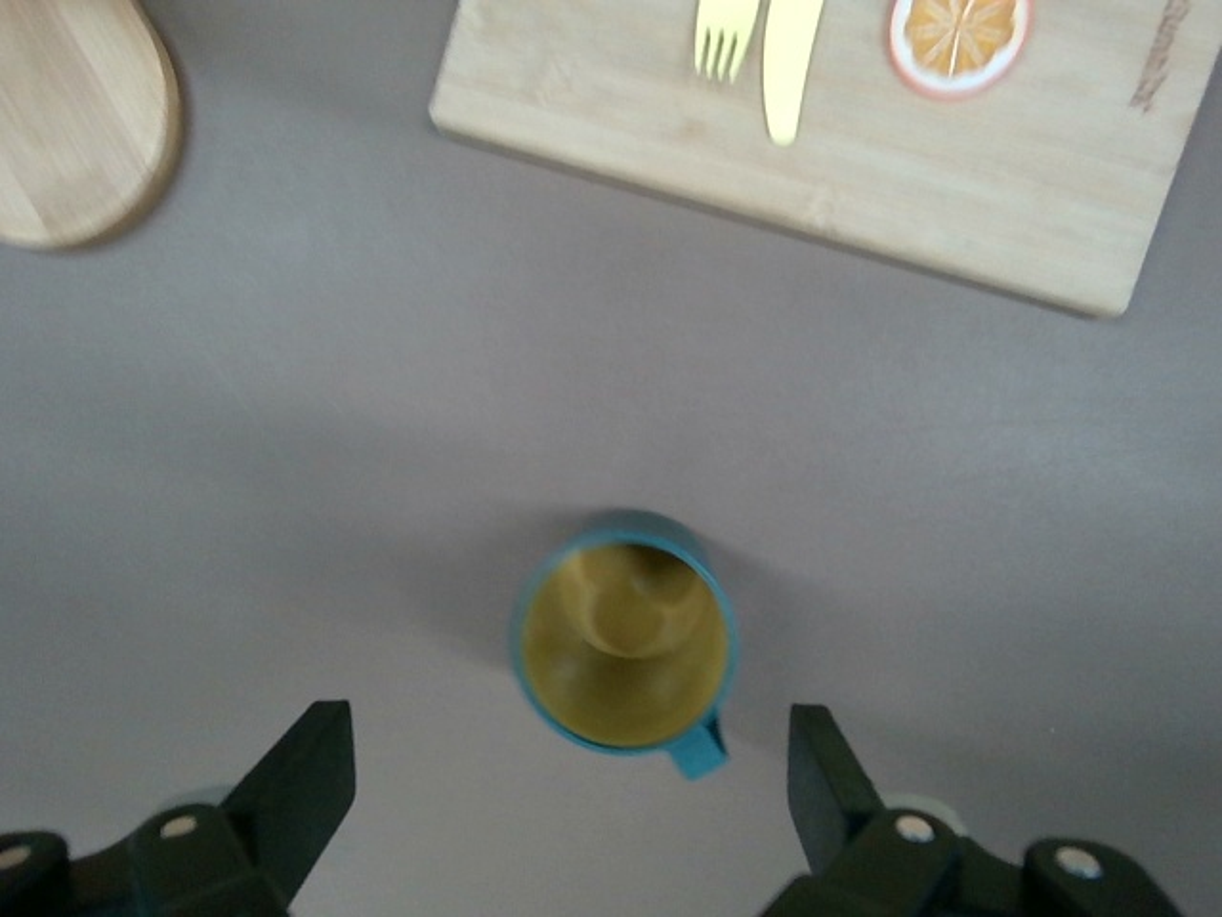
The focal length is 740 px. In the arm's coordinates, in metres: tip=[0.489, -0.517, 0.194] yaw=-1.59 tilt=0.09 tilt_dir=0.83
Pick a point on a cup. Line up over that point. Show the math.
Cup: at (621, 635)
Spot straight below the gripper: (622, 582)
Offset right in the image ~ -0.001 m
Offset up in the image ~ -0.026 m
Image right, in the arm's axes = (cos(yaw), sin(yaw)) = (cos(-1.59), sin(-1.59)) = (-0.019, -1.000)
Image up, in the arm's axes = (-sin(yaw), cos(yaw)) = (1.000, -0.019)
Move = offset right * image right + offset up * image up = -0.001 * (-0.019, -1.000) + (-0.026) * (1.000, -0.019) = (-0.026, 0.001) m
Goal = tip + move = (0.489, -0.517) + (-0.026, 0.001) = (0.463, -0.516) m
Length of the move = sqrt((-0.026)**2 + 0.001**2) = 0.026 m
Lined up before moving (within 0.02 m)? 0.026 >= 0.02, so no
